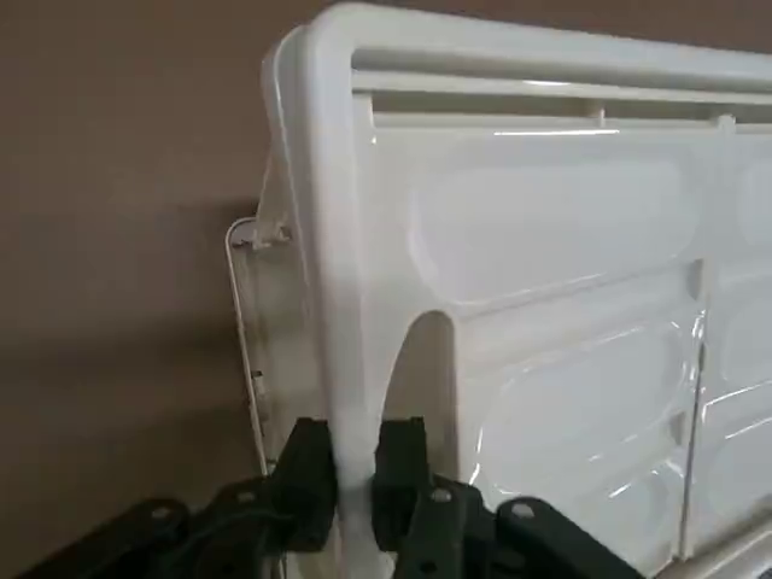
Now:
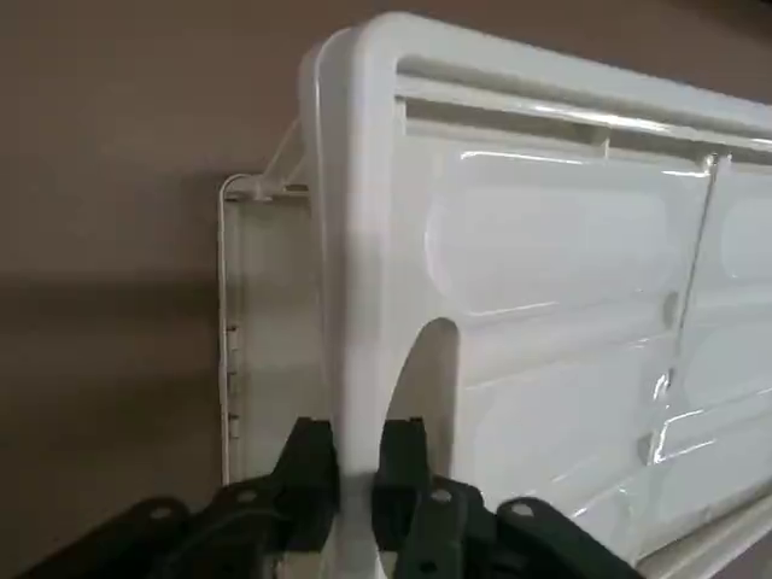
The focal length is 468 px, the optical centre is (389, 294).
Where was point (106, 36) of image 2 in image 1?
[97, 109]
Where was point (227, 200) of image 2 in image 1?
[234, 247]
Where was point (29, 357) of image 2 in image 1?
[66, 427]
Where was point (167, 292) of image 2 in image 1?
[188, 344]
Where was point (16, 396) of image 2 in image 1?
[59, 466]
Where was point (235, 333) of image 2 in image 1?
[261, 377]
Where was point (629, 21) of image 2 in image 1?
out of view
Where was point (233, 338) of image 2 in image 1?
[259, 382]
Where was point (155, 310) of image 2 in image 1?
[179, 363]
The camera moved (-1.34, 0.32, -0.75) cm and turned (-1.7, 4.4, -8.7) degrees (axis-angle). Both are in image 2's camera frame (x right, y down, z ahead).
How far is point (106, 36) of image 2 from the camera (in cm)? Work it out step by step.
Same point in image 1: (97, 109)
Lens distortion: small
Without the rotation = (97, 109) rotated by (1.7, -4.4, 8.7) degrees = (75, 35)
Shift in x = 75 - 106 = -31 px
Pixels from centre = 75 - 389 = -314 px
Depth = (focal length * move right - pixels from centre * move ahead) / shift = (468 * (-1.34) - (-314) * (-0.75)) / (-31) = (-627.12 - 235.5) / (-31) = -862.62 / (-31) = 27.8 cm
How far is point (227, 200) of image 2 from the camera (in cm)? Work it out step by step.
Same point in image 1: (234, 247)
Lens distortion: small
Without the rotation = (234, 247) rotated by (1.7, -4.4, 8.7) degrees = (203, 205)
Shift in x = 203 - 227 = -24 px
Pixels from centre = 203 - 389 = -186 px
Depth = (focal length * move right - pixels from centre * move ahead) / shift = (468 * (-1.34) - (-186) * (-0.75)) / (-24) = (-627.12 - 139.5) / (-24) = -766.62 / (-24) = 31.9 cm
